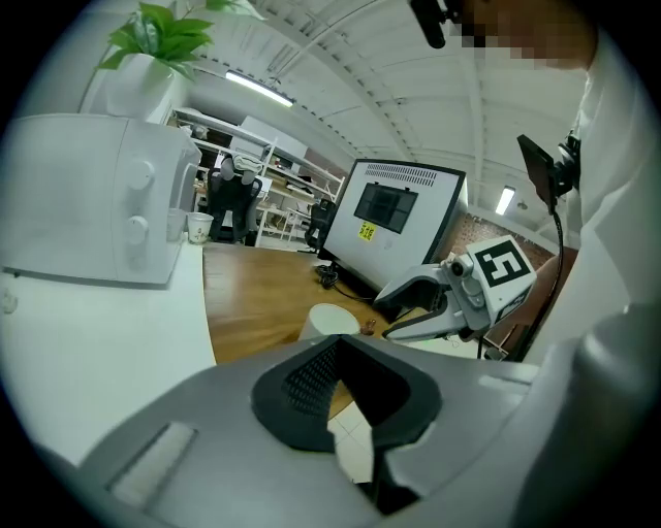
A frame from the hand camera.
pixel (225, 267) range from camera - 0.38 metres
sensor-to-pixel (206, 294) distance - 0.27 metres
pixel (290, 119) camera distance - 2.72 metres
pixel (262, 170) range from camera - 2.53 metres
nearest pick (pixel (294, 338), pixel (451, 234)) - pixel (294, 338)
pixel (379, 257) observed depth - 0.49 metres
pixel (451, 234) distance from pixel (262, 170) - 3.15 metres
